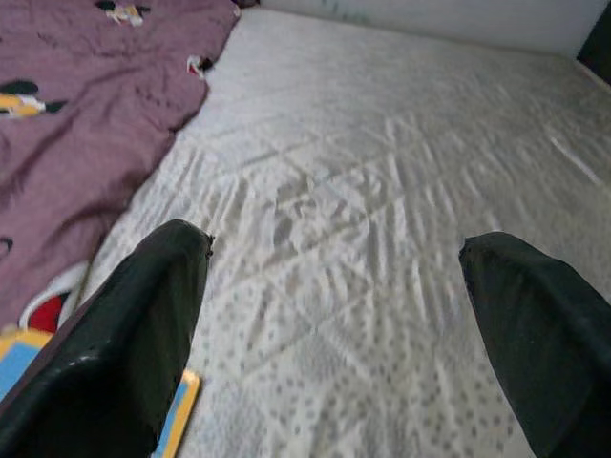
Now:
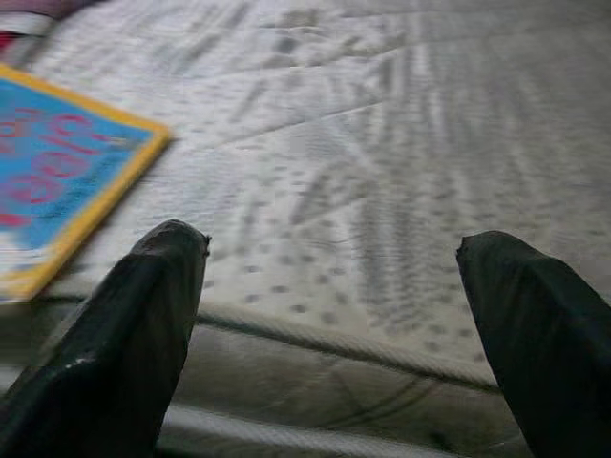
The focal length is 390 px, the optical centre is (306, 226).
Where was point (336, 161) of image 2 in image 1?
[338, 377]
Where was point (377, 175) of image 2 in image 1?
[373, 386]
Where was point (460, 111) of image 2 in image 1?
[440, 281]
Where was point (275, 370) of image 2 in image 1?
out of view
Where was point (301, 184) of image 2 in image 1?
[311, 414]
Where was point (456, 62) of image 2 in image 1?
[433, 213]
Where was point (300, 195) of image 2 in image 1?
[311, 427]
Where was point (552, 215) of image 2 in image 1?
hidden
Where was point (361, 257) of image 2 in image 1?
out of view
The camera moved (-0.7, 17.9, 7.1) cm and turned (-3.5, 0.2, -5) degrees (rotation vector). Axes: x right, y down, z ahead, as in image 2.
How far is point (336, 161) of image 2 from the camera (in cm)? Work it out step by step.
In image 1: (338, 377)
Lens distortion: small
Without the rotation = (338, 377) rotated by (3.5, -0.2, 5) degrees = (324, 352)
Shift in y = 352 - 161 = 191 px
Pixels from centre = 352 - 226 = 126 px
Depth = (focal length · move down - pixels from centre · move ahead) / shift = (390 · 17.9 - 126 · 7.1) / 191 = (6981 - 894.6) / 191 = 6086.4 / 191 = 31.9 cm
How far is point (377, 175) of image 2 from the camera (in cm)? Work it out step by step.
In image 1: (373, 386)
Lens distortion: small
Without the rotation = (373, 386) rotated by (3.5, -0.2, 5) degrees = (357, 364)
Shift in y = 364 - 175 = 189 px
Pixels from centre = 364 - 226 = 138 px
Depth = (focal length · move down - pixels from centre · move ahead) / shift = (390 · 17.9 - 138 · 7.1) / 189 = (6981 - 979.8) / 189 = 6001.2 / 189 = 31.8 cm
